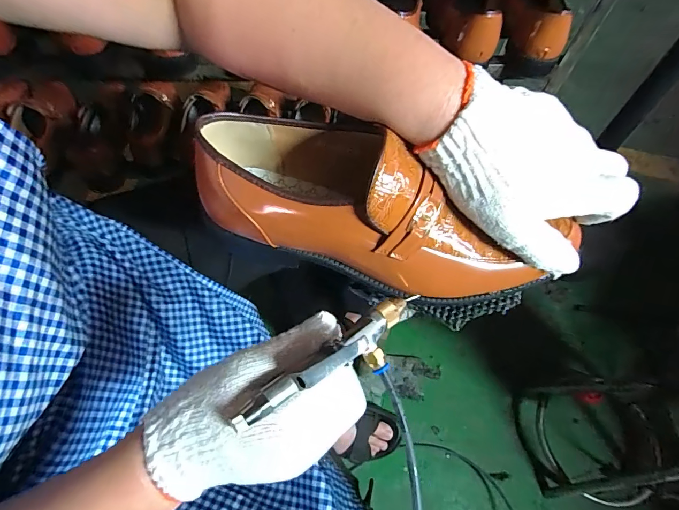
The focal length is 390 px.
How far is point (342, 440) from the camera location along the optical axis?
73.1cm

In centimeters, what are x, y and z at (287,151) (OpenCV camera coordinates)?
(-3.9, -7.7, 28.8)

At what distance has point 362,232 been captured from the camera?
24.0 cm

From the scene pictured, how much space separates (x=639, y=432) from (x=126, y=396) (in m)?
1.00

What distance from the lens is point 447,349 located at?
0.96 meters

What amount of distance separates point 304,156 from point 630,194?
0.702 feet

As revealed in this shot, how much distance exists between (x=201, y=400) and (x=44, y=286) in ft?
0.40

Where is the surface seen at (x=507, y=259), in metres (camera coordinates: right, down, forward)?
(0.114, 0.003, 0.261)

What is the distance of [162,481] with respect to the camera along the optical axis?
215 millimetres

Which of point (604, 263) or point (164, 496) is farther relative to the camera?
point (604, 263)

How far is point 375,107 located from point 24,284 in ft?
0.74

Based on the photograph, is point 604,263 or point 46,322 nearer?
point 46,322

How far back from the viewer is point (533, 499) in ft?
2.67

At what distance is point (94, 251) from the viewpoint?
42.6 centimetres

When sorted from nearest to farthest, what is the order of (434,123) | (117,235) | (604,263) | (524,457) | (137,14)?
(434,123), (137,14), (117,235), (524,457), (604,263)

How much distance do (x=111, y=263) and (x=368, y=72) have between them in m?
0.36

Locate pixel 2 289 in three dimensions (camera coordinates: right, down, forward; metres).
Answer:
(-0.183, 0.019, 0.210)

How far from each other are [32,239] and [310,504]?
34.4 cm

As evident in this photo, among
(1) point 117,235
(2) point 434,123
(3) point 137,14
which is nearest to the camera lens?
(2) point 434,123

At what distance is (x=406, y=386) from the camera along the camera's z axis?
2.897 ft

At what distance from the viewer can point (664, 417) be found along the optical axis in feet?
2.71

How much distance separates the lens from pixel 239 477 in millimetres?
229

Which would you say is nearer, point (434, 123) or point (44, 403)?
point (434, 123)
